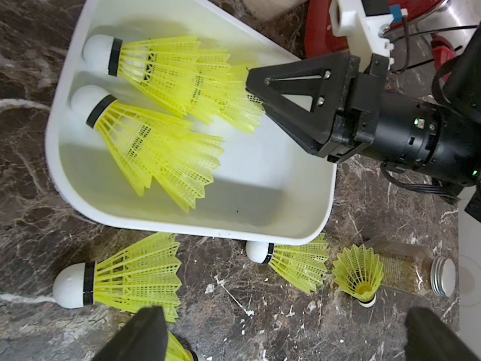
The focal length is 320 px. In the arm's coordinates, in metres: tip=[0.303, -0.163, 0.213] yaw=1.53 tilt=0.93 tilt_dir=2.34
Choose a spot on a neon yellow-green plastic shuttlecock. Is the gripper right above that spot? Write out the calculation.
Neon yellow-green plastic shuttlecock: at (356, 266)
Where the gripper would land: (101, 242)
Error right in the image ≈ 0.293 m
Error up in the image ≈ -0.055 m
Image right, in the arm's axes = (cos(yaw), sin(yaw)) = (cos(1.53), sin(1.53)) = (0.041, 0.999)
Image up, in the arm's axes = (-sin(yaw), cos(yaw)) = (-0.999, 0.041)
Move = error right * image right + error up * image up = 0.293 * (0.041, 0.999) + (-0.055) * (-0.999, 0.041) = (0.067, 0.290) m
New position = tip + move = (0.303, -0.163) + (0.067, 0.290) = (0.370, 0.127) m
Length of the move = sqrt(0.067^2 + 0.290^2) = 0.298 m
Lined up (within 0.02 m)? 0.298 >= 0.02, so no
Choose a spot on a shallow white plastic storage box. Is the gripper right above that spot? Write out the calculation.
Shallow white plastic storage box: at (267, 201)
Where the gripper would land: (101, 242)
Error right in the image ≈ 0.159 m
Error up in the image ≈ 0.026 m
Image right, in the arm's axes = (cos(yaw), sin(yaw)) = (cos(1.53), sin(1.53)) = (0.041, 0.999)
Image up, in the arm's axes = (-sin(yaw), cos(yaw)) = (-0.999, 0.041)
Move = error right * image right + error up * image up = 0.159 * (0.041, 0.999) + 0.026 * (-0.999, 0.041) = (-0.019, 0.160) m
New position = tip + move = (0.303, -0.163) + (-0.019, 0.160) = (0.284, -0.003) m
Length of the move = sqrt((-0.019)^2 + 0.160^2) = 0.161 m
Lined up (within 0.02 m)? 0.161 >= 0.02, so no
